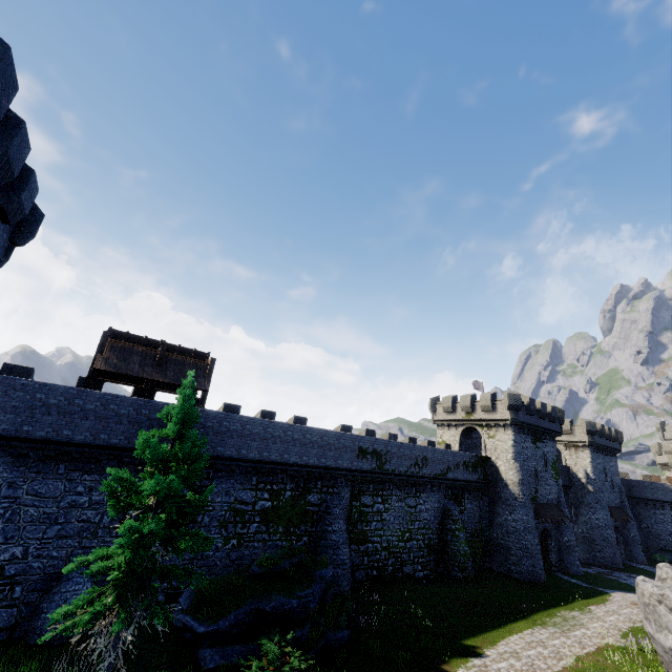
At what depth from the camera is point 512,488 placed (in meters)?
33.2

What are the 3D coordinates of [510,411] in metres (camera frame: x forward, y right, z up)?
(35.31, 18.37, -7.89)

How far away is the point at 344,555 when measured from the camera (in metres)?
22.5

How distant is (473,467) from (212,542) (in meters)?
29.4

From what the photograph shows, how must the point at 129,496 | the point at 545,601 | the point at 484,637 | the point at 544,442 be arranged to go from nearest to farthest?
the point at 129,496 < the point at 484,637 < the point at 545,601 < the point at 544,442

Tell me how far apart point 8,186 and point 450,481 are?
35491 millimetres

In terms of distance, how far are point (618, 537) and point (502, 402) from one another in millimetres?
30068

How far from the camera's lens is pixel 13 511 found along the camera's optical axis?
15.0 m

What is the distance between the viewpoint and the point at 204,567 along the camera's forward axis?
18.9 m

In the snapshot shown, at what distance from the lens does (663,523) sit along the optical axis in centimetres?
5038

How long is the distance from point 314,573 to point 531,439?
29461 millimetres

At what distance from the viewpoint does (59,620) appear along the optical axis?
9023mm

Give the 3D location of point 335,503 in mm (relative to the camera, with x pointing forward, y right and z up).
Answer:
(24062, -38, -11994)

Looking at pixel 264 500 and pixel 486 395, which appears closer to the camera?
pixel 264 500

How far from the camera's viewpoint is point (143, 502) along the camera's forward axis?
1196cm

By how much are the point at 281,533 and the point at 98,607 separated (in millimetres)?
13649

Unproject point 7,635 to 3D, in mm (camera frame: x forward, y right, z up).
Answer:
(14188, -13855, -12658)

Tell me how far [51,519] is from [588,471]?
56.4 meters

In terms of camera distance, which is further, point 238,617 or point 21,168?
point 238,617

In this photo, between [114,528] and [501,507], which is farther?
[501,507]

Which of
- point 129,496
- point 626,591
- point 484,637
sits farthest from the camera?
point 626,591

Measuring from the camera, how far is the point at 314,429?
24.2 metres

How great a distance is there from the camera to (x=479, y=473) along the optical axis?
34.4m
